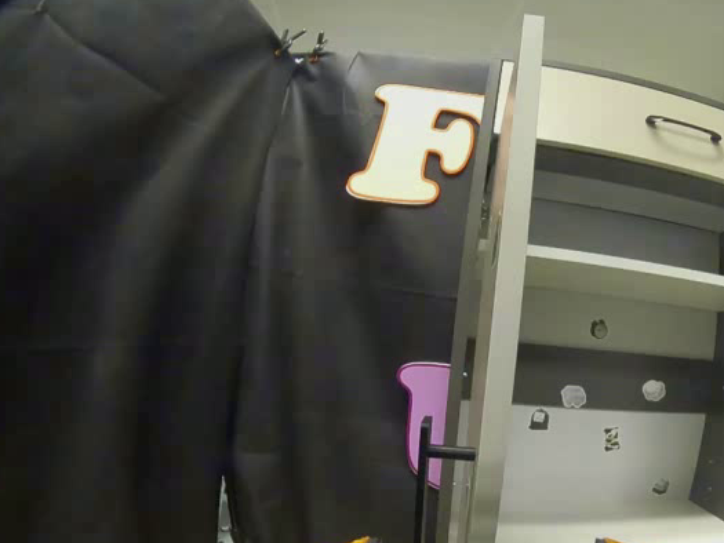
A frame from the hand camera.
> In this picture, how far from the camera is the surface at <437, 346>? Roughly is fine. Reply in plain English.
Close to 77 centimeters.
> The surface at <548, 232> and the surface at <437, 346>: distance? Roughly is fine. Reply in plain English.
It comes to 30 centimeters.
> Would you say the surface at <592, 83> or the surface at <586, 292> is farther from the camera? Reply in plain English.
The surface at <586, 292>.
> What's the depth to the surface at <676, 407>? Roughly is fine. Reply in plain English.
59 centimeters, roughly.
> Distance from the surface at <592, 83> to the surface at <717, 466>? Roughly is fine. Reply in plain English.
About 73 centimeters, straight-line.
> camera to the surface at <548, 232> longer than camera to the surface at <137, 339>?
Yes.
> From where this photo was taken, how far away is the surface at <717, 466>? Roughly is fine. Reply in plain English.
That's 48 centimeters.
